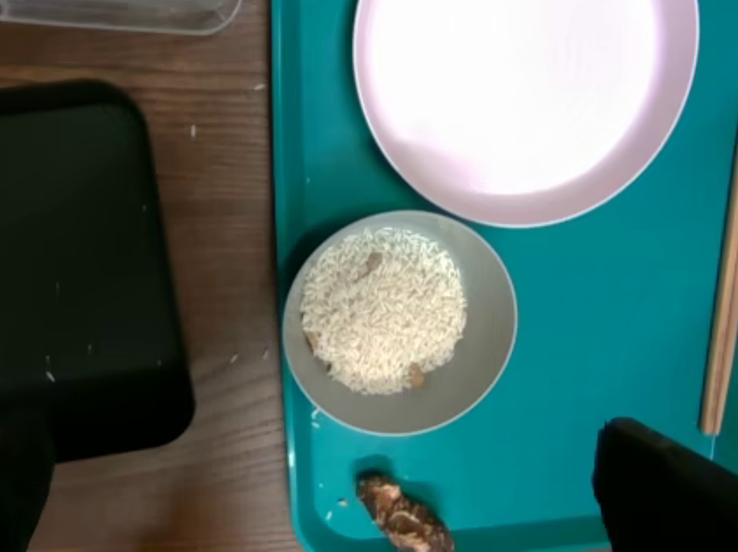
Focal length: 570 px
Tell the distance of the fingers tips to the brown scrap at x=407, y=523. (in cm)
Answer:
28.6
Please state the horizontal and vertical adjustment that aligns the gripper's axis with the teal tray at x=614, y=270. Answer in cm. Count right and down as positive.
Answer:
[17.6, 9.8]
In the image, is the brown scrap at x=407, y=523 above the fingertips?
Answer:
no
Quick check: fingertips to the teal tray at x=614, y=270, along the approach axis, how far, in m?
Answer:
0.232
